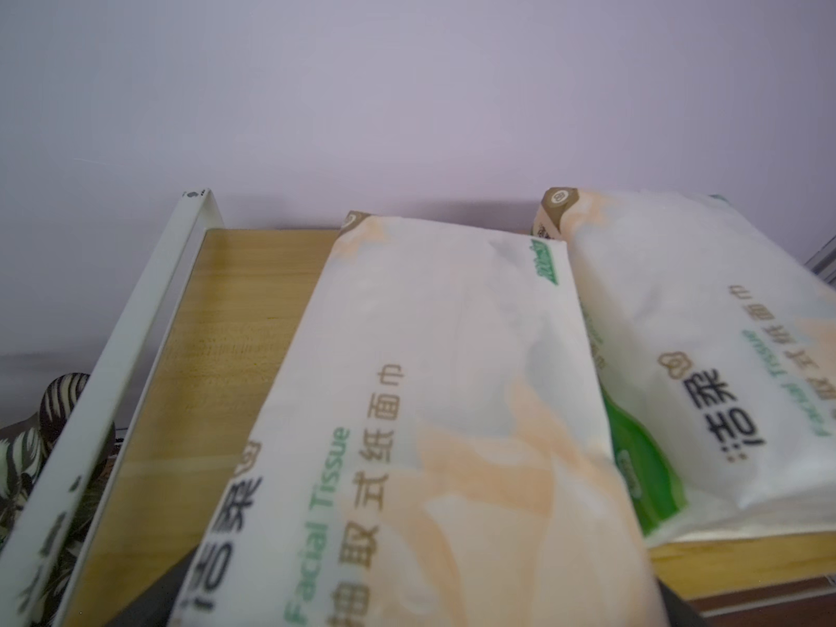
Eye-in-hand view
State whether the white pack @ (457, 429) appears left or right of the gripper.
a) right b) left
a)
